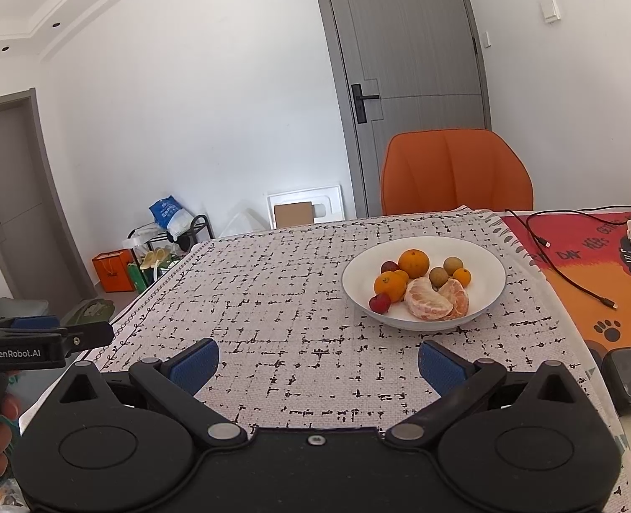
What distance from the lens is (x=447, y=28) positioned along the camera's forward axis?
1313 millimetres

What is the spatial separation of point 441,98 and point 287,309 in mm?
1643

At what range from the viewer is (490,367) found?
0.262ft

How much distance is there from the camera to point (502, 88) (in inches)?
48.35

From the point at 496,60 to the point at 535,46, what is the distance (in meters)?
0.438

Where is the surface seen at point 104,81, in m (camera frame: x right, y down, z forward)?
(-1.593, -1.344, 1.686)

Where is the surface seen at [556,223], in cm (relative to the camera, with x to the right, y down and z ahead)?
(48.8, -7.2, 49.5)

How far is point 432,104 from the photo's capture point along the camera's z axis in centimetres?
153.5

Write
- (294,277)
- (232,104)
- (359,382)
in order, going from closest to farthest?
(359,382)
(294,277)
(232,104)

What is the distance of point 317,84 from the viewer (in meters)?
1.600

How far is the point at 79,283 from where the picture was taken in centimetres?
224.4

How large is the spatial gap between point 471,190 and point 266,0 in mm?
1629

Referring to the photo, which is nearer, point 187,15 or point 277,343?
point 277,343

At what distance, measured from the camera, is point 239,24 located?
1.473m

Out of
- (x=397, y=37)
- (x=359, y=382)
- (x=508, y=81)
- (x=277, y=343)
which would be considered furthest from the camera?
(x=397, y=37)

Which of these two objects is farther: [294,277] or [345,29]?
[345,29]

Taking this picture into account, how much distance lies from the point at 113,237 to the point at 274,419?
2642mm

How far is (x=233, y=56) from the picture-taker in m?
1.575

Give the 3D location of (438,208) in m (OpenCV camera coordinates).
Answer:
(0.356, -0.140, 0.853)

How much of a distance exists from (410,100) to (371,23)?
0.513 metres

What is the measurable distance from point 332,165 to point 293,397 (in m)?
1.672

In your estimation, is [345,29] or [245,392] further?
[345,29]

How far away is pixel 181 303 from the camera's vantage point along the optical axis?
18.39 inches
